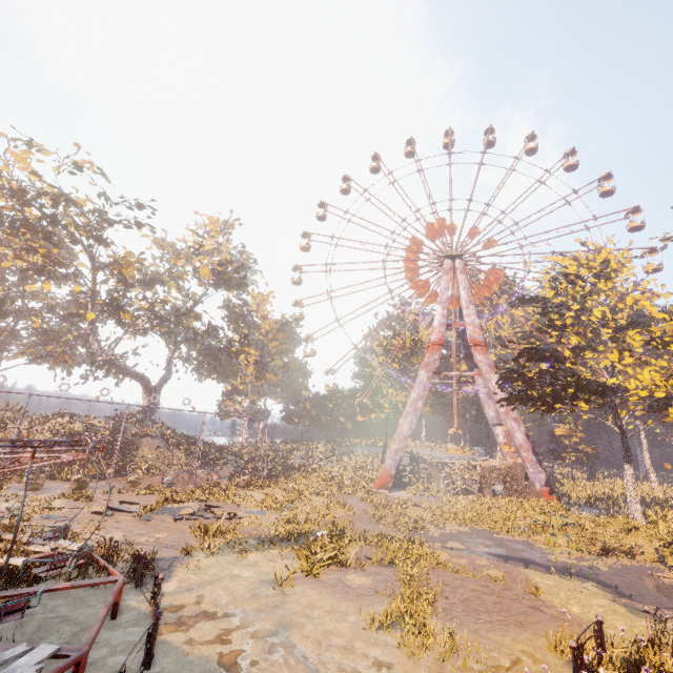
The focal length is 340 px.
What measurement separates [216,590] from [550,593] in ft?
36.5

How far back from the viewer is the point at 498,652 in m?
8.03

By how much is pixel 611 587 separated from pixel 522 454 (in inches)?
720

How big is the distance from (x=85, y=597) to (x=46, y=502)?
1409 cm

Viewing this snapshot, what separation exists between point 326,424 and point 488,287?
3275cm

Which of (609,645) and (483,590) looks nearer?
(609,645)

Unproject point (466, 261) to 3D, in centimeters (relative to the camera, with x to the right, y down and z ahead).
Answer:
(1697, -982, 4397)

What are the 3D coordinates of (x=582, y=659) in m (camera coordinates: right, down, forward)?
(5.18, 6.82, 7.10)

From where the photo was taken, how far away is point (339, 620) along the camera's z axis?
8930 mm

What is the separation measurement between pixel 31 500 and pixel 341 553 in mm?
18953

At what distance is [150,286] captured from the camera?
44.2 metres

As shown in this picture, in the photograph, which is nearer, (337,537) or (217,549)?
(217,549)

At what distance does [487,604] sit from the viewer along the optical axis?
10453 mm

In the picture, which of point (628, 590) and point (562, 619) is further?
point (628, 590)

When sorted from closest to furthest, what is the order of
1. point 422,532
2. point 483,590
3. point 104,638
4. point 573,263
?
point 104,638 < point 483,590 < point 422,532 < point 573,263

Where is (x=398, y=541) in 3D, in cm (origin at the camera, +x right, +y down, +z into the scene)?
(278, 924, 1520)

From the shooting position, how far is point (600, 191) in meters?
41.3

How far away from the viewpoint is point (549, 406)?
70.6 feet

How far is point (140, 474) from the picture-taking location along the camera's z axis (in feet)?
89.7

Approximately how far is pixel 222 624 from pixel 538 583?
37.0ft

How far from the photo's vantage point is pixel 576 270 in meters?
24.2

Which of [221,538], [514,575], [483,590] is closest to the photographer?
[483,590]

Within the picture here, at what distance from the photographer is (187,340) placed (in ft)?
148
